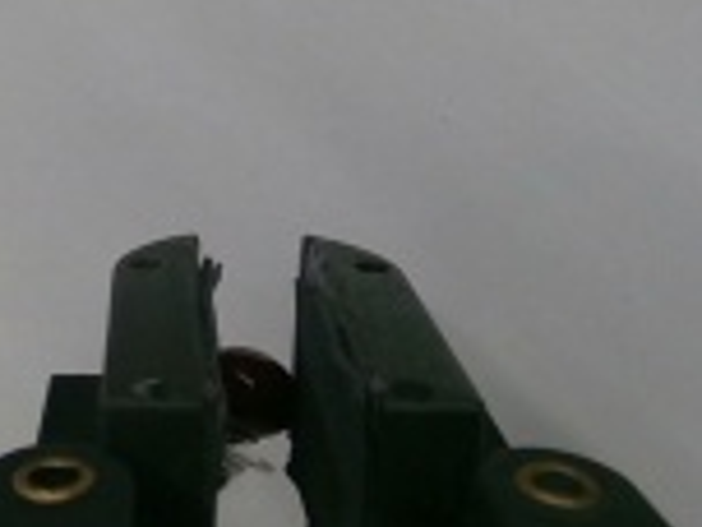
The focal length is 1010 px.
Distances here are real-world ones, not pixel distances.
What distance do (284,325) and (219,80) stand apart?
0.159ft

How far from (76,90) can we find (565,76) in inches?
3.28

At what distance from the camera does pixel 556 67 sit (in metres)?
0.179

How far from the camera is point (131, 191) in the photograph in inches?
6.38

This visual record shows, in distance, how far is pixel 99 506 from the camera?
0.218 ft

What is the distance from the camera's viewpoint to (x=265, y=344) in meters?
0.148

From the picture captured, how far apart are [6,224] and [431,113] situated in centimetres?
7.3

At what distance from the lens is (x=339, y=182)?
0.166m

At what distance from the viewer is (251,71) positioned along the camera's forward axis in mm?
175

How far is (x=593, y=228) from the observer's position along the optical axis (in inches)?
6.48

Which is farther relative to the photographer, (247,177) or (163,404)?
(247,177)

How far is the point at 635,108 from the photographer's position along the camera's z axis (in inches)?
6.92

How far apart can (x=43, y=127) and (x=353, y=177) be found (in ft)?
0.176

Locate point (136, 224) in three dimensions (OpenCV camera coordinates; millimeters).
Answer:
(-35, -6, 160)

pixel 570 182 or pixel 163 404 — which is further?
pixel 570 182

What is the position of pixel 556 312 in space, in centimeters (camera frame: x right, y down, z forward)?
(2.9, 0.7, 15.7)

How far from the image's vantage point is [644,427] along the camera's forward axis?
0.150 m

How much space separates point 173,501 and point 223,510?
0.055 meters

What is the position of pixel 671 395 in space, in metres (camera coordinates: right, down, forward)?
(0.044, 0.018, 0.153)

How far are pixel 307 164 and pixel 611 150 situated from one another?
48mm
